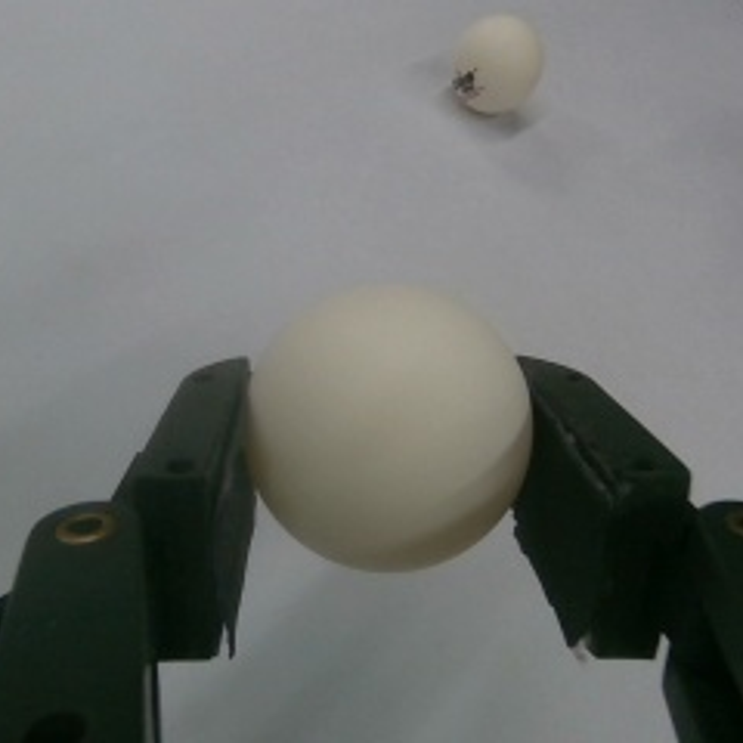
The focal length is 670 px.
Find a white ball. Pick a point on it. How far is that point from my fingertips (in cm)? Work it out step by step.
Where the fingertips would meet: at (377, 410), depth ≈ 11.2 cm
White ball: at (391, 425), depth ≈ 6.9 cm
Ahead = object depth - fingertip depth = 6.9 - 11.2 = -4.3 cm
Right of the fingertips ≈ -0.3 cm
Down from the fingertips ≈ -0.1 cm
Total distance = √(ahead² + right² + down²) = √((-4.3)² + (-0.3)² + (-0.1)²) = 4.3 cm
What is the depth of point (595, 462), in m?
0.065
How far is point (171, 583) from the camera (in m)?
0.076
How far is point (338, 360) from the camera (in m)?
0.072
